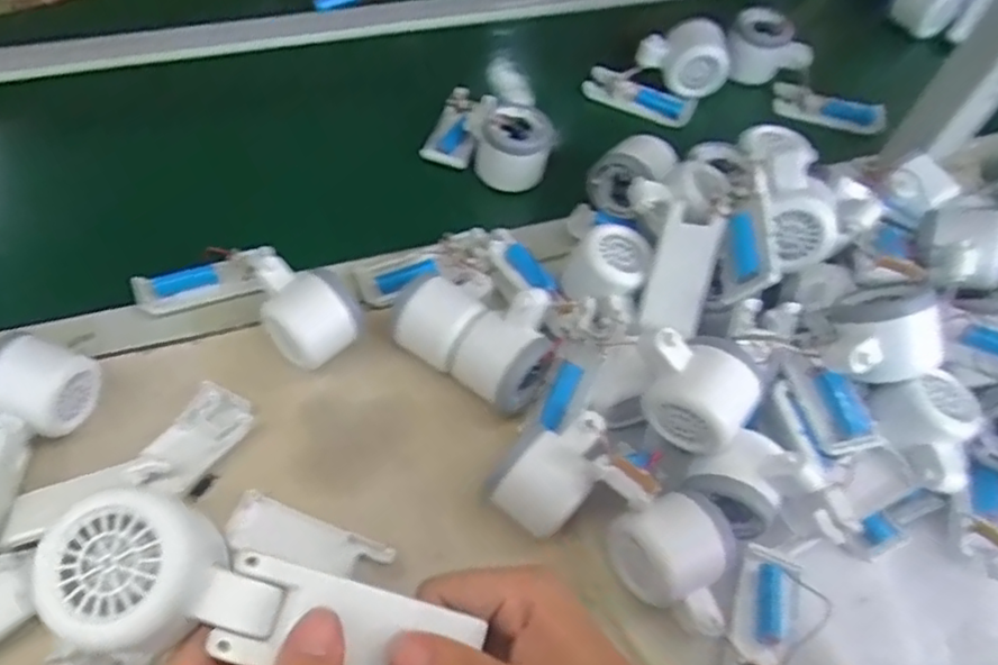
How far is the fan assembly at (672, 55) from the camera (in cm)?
70.9
